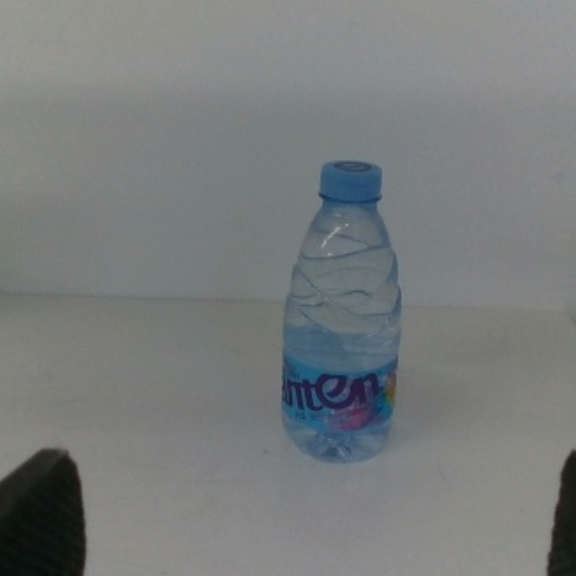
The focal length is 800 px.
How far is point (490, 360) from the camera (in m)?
0.588
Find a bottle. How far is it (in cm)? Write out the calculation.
Position in the image: (342, 300)
Endpoints: (334, 460), (351, 163)
Apparent size = √((351 - 334)² + (460 - 163)²) = 297 px
True size ≈ 16.8 cm
Distance = focal length × true size / apparent size = 800 × 16.8 / 297 = 45.3 cm
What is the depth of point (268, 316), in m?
0.652
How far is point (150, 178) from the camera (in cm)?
64.4
